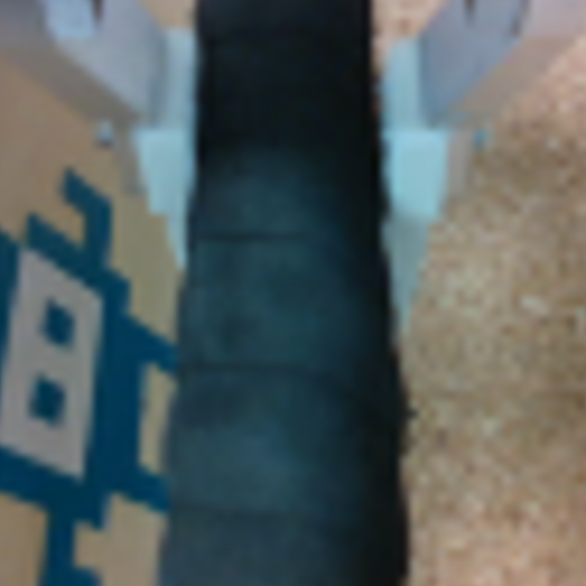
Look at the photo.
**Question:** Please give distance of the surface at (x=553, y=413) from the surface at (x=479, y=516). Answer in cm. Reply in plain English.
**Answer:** Around 3.2 centimeters.

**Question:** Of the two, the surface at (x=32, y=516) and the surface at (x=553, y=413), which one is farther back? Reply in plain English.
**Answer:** That would be the surface at (x=553, y=413).

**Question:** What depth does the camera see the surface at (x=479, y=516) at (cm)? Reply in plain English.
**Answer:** Roughly 24.4 centimeters from the viewpoint.

